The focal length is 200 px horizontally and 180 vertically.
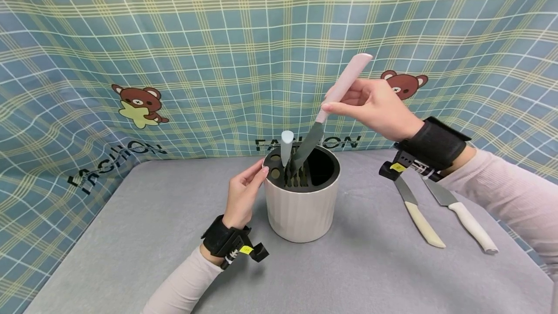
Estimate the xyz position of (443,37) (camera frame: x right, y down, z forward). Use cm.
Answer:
(32.9, -26.2, 40.6)

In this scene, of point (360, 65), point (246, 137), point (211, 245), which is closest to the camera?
point (360, 65)

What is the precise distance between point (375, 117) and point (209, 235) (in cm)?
31.5

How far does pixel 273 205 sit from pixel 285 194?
68 mm

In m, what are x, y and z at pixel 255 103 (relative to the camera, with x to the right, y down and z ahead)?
(-0.060, -0.157, 0.544)

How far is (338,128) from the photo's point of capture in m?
0.616

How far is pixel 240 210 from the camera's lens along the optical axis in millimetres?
336

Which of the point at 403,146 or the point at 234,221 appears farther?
the point at 234,221

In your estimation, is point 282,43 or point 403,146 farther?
point 282,43

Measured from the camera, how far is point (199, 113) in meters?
0.541

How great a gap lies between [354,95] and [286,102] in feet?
0.844

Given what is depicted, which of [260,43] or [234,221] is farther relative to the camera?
[260,43]

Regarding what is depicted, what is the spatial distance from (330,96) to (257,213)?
0.378m

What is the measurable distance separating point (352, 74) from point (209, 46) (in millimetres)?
304

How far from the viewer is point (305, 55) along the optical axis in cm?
44.3

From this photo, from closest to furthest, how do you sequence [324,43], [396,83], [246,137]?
[324,43]
[396,83]
[246,137]

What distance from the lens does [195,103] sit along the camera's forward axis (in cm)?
51.2

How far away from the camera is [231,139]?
66.1 centimetres

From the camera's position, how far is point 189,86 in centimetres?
47.3

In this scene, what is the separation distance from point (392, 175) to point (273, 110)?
35.8 cm

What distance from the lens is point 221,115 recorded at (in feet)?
1.820

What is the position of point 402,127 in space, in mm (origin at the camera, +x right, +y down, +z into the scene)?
(153, -40, 252)

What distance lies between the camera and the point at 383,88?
0.257 metres
